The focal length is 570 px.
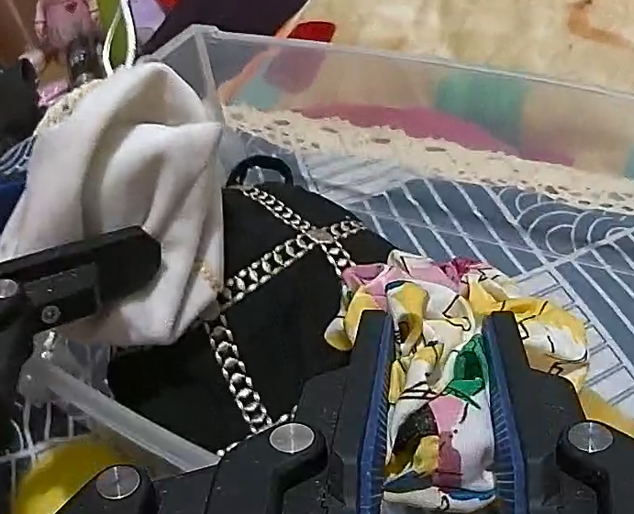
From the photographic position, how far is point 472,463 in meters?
0.10

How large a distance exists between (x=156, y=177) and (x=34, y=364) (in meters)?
0.06

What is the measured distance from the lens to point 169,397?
0.17 meters

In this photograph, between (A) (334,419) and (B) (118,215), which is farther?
(B) (118,215)

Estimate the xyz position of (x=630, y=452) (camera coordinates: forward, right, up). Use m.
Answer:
(0.068, 0.043, -0.029)

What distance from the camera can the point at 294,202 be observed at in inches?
8.34

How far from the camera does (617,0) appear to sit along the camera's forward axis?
531 mm

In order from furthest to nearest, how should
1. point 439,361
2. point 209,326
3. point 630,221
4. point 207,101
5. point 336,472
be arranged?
point 207,101 → point 630,221 → point 209,326 → point 439,361 → point 336,472

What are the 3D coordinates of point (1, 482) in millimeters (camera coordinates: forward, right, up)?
(184, -126, -89)

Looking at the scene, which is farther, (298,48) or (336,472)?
(298,48)

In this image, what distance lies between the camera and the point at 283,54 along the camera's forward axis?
0.23m

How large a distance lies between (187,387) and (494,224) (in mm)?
140

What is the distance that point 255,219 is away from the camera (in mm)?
194

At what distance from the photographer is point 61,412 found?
0.676 feet

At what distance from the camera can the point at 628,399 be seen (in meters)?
0.17

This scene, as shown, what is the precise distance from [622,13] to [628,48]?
77 mm

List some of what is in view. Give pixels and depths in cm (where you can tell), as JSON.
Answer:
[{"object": "chain strap", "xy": [259, 277]}, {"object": "beige patterned quilt", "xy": [583, 27], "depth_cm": 51.2}, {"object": "floral patterned cloth", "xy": [445, 411], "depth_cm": 10.9}]
